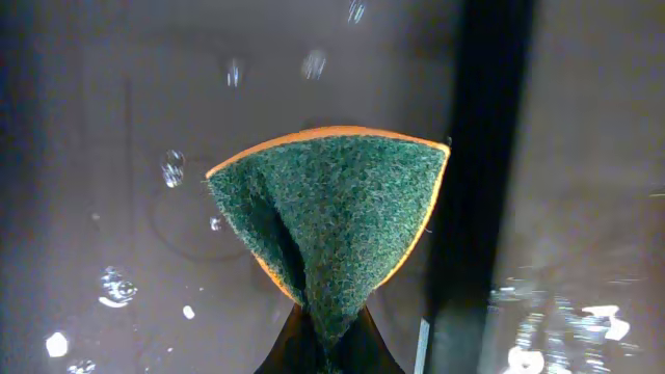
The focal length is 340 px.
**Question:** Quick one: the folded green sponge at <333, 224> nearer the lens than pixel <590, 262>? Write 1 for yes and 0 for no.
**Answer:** 1

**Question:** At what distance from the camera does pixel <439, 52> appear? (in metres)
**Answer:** I'd say 0.129 m.

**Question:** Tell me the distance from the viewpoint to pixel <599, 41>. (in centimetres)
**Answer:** Roughly 13.3 cm from the viewpoint.

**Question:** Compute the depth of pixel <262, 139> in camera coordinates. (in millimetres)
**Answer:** Roughly 130 mm from the viewpoint.

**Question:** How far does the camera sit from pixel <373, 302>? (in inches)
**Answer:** The depth is 5.5 in.

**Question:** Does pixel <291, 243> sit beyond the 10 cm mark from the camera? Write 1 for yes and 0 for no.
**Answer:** 0

